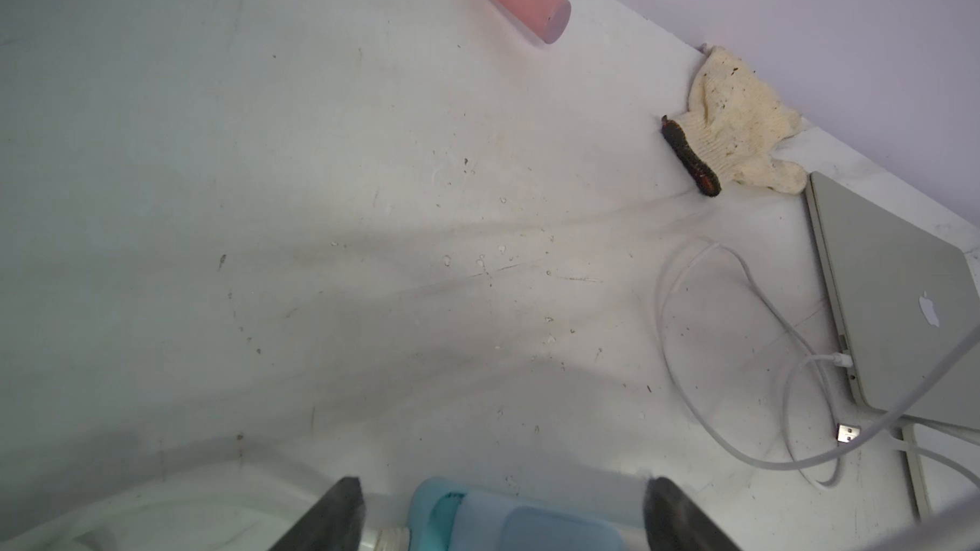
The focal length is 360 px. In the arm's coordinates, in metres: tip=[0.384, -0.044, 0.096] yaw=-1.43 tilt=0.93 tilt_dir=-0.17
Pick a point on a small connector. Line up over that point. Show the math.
Small connector: pixel (846, 431)
Going straight down, the gripper lands at: (446, 482)
Offset right in the picture ≈ 0.319 m
Offset up in the picture ≈ 0.025 m
Picture right, in the arm's axes = (cos(yaw), sin(yaw)) = (cos(-1.43), sin(-1.43)) = (0.140, -0.990)
Picture up, in the arm's axes = (-sin(yaw), cos(yaw)) = (0.990, 0.140)
Move = offset right · picture right + offset up · picture up = 0.319 · (0.140, -0.990) + 0.025 · (0.990, 0.140) = (0.069, -0.312) m
Target = tip + move = (0.384, -0.044) + (0.069, -0.312) = (0.453, -0.356) m
Length of the move = √(0.069² + (-0.312)²) = 0.320 m
Lined up before moving (within 0.02 m)? 0.320 ≥ 0.02, so no
